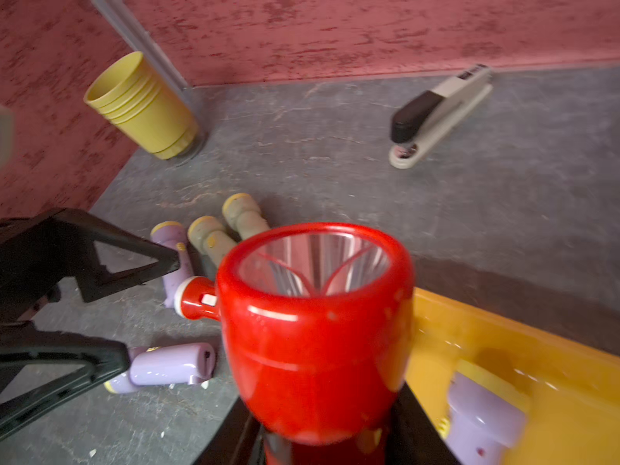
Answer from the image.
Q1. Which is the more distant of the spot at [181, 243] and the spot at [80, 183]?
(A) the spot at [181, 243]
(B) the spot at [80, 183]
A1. B

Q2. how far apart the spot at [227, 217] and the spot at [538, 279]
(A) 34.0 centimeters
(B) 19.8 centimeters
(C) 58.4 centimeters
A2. A

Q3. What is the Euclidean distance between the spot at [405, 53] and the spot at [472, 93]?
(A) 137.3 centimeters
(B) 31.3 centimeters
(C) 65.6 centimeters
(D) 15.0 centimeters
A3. D

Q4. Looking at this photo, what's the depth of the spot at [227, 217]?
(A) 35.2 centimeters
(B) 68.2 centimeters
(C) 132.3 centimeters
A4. A

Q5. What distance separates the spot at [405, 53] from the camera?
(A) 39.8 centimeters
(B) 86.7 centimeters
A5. A

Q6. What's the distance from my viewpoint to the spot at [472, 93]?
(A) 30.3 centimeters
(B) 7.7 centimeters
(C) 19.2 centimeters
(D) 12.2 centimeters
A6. A

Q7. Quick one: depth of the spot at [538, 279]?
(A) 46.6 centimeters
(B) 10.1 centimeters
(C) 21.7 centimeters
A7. C

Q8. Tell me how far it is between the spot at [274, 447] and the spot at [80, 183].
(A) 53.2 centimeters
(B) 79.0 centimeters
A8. B

